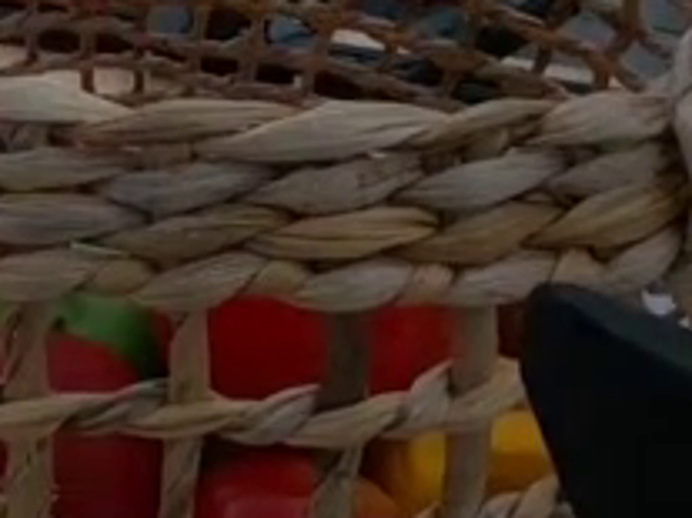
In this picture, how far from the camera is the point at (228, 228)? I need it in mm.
That's 153mm.
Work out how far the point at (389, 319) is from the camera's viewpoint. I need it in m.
Approximately 0.172m.
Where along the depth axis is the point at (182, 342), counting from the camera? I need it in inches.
6.4in, roughly.
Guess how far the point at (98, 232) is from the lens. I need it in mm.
It's about 152mm away.
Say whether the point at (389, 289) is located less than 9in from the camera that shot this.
Yes.
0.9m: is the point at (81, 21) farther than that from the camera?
No.
